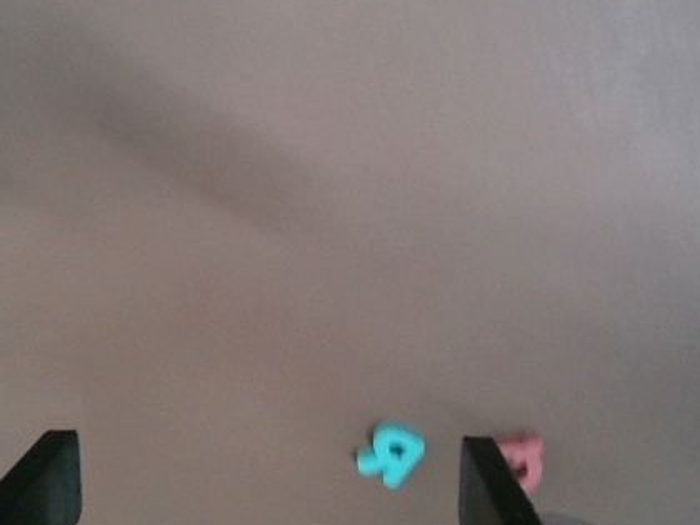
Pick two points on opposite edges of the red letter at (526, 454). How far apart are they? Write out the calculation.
True size ≈ 2.9 cm
Endpoints: (514, 432), (541, 480)
Apparent size = sqrt((541 - 514)^2 + (480 - 432)^2) = 55 px
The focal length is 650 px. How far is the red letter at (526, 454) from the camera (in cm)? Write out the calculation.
Depth = focal length * true size / apparent size = 650 * 2.9 / 55 = 34.3 cm
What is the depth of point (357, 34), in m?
0.279
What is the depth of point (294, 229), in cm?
31.3
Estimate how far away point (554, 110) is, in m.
0.282
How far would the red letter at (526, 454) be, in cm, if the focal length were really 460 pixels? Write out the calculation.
Depth = focal length * true size / apparent size = 460 * 2.9 / 55 = 24.3 cm
